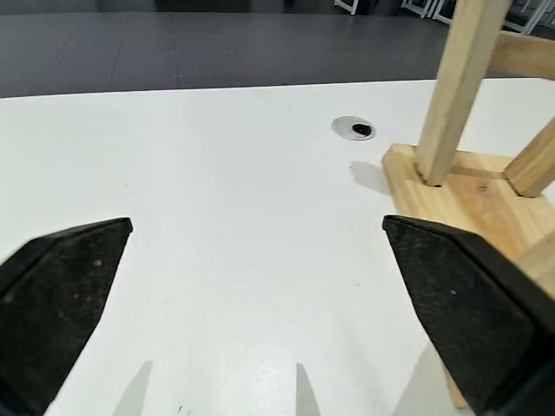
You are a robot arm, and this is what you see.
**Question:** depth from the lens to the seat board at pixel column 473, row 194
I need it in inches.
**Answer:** 10.7 in.

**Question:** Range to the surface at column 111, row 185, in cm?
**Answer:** It's 26.3 cm away.

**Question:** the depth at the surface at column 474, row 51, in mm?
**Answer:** Somewhere near 196 mm.

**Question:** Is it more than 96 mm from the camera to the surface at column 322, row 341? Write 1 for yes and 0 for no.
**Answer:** 1

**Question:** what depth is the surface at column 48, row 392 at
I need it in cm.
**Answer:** Close to 6.1 cm.

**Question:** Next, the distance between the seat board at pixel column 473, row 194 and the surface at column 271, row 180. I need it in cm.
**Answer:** Looks like 20.9 cm.

